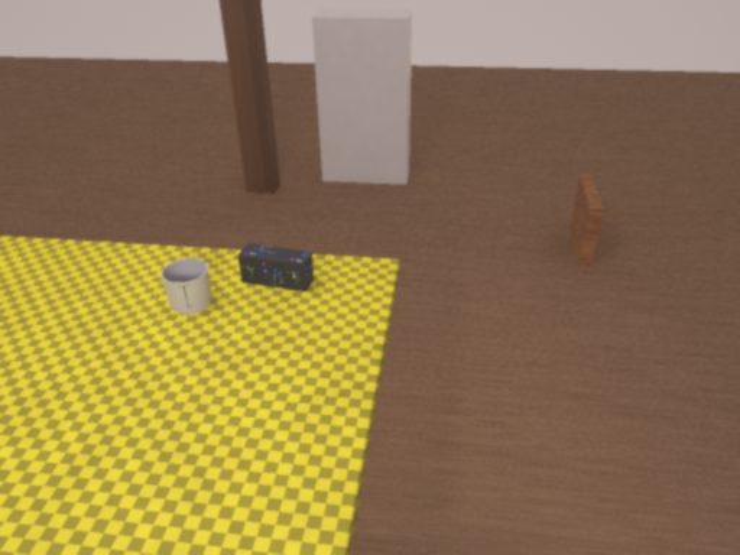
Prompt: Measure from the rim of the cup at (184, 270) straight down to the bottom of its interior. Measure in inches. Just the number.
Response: 2

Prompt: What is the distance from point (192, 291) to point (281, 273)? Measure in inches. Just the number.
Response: 6

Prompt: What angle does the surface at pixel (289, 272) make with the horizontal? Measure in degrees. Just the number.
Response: 90

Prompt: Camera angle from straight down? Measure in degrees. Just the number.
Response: 56

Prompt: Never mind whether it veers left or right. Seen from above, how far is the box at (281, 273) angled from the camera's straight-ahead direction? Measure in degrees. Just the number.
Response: 74

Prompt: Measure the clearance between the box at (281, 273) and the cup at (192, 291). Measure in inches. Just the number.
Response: 2

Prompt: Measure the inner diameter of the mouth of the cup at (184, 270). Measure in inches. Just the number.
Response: 3

